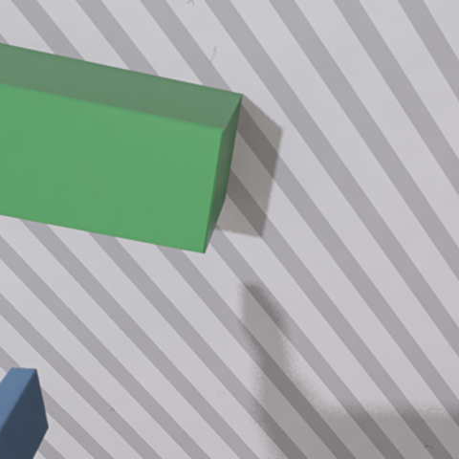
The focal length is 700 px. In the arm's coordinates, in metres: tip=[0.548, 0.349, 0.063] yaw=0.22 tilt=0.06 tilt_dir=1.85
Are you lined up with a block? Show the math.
Block: at (76, 142)
Where the gripper would land: (292, 201)
Offset right in the picture: about -0.056 m
Offset up in the picture: about 0.033 m
Picture right, in the arm's axes = (cos(yaw), sin(yaw)) = (cos(0.22), sin(0.22)) = (0.976, 0.218)
Picture up, in the arm's axes = (-sin(yaw), cos(yaw)) = (-0.218, 0.976)
Move = offset right * picture right + offset up * picture up = -0.056 * (0.976, 0.218) + 0.033 * (-0.218, 0.976) = (-0.062, 0.020) m
Goal = tip + move = (0.548, 0.349) + (-0.062, 0.020) = (0.486, 0.369) m
Length of the move = sqrt((-0.062)^2 + 0.020^2) = 0.065 m
Lined up (within 0.02 m)? 0.065 >= 0.02, so no
